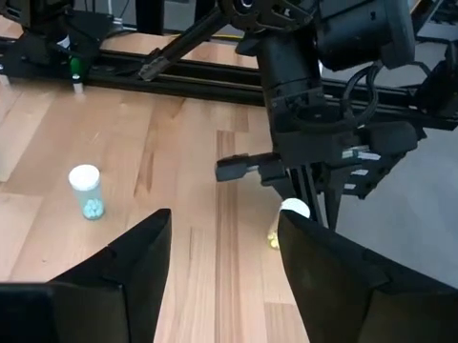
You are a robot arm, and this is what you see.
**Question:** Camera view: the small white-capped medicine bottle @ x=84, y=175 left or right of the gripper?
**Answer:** Left

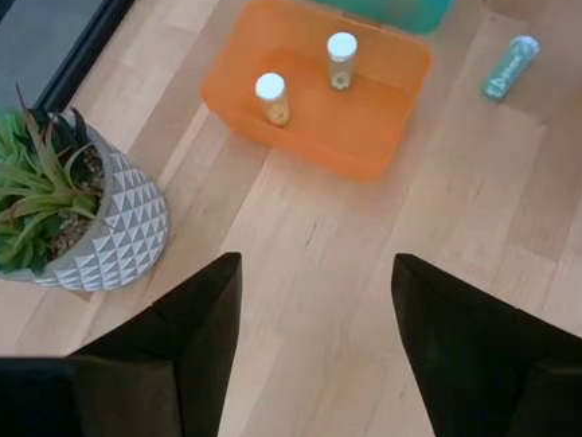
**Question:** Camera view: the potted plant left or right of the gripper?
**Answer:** Left

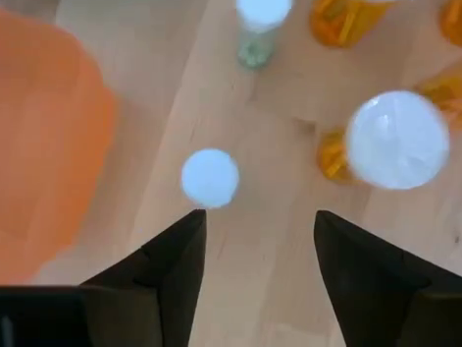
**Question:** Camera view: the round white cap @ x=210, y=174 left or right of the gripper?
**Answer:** Left

